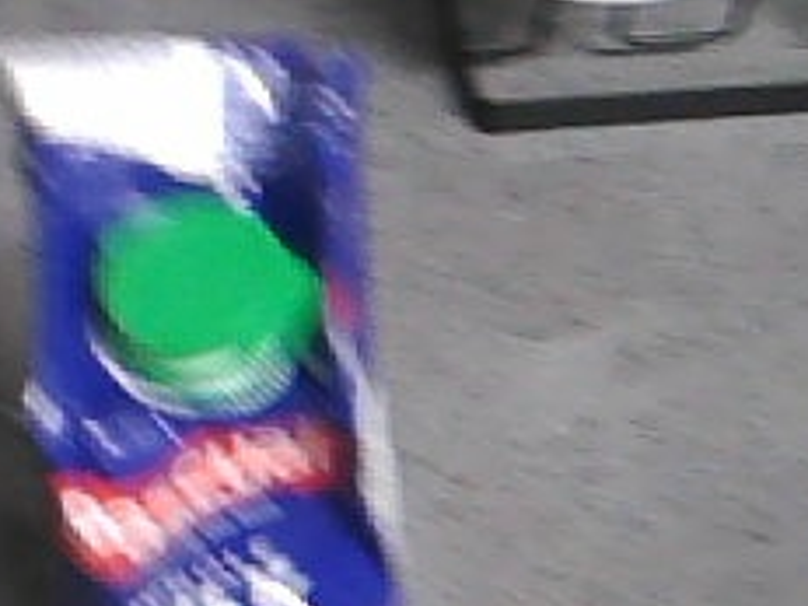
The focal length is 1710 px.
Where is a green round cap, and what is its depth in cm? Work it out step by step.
Position in the image: (208, 306)
Opposite edges: (103, 249), (304, 350)
Span in pixels = sqrt((304 - 103)^2 + (350 - 249)^2) = 225 px
Real span ≈ 3.8 cm
Distance from the camera = focal length * real span / span in pixels = 1710 * 3.8 / 225 = 28.9 cm
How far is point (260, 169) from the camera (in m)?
0.30
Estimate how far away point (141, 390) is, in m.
0.29
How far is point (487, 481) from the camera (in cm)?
49.6
